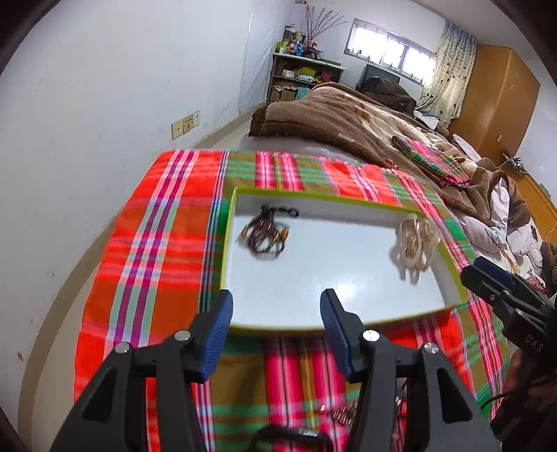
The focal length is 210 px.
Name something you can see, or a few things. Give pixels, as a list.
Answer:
- dark bead bracelet (265, 233)

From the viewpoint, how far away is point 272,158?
1.081ft

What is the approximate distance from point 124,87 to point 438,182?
1.139 m

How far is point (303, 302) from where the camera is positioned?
0.185 meters

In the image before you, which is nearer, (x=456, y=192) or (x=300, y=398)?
(x=300, y=398)

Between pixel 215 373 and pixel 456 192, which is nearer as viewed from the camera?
pixel 215 373

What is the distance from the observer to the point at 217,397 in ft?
0.403

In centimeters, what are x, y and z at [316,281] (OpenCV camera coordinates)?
(4.0, 4.1, 20.2)

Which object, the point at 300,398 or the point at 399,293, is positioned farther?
the point at 399,293

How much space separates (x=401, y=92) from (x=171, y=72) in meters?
2.224

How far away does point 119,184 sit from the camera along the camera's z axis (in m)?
0.688

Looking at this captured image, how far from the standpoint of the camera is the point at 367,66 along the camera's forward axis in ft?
5.367

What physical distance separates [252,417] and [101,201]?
86.0cm

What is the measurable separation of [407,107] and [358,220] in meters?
2.367

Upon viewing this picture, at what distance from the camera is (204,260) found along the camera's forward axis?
7.78 inches

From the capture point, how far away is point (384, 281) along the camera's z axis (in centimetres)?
21.3

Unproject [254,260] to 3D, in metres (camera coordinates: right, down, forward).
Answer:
(-0.020, 0.021, 0.207)

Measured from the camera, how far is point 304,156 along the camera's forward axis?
0.355 metres
